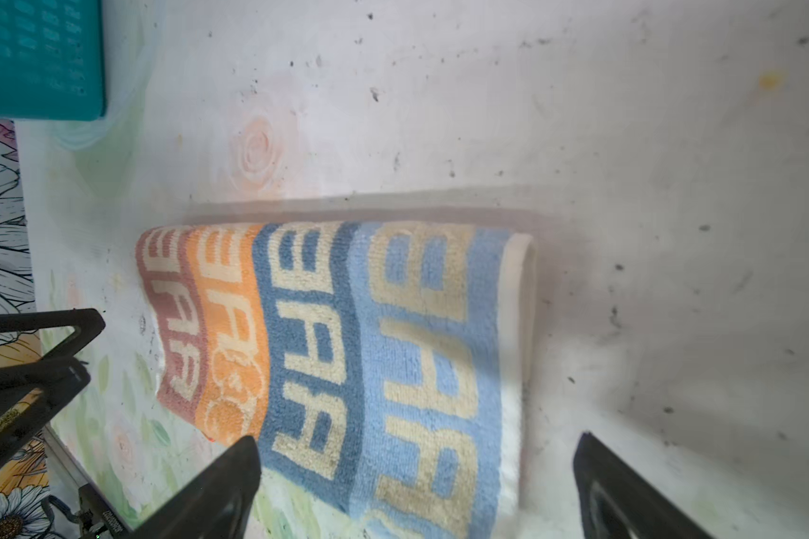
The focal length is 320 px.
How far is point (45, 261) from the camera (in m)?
0.43
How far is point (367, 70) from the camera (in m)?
0.14
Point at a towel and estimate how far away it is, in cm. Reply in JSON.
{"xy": [347, 338], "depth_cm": 14.0}
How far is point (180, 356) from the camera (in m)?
0.22
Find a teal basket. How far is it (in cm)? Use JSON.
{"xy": [33, 10], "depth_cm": 23.1}
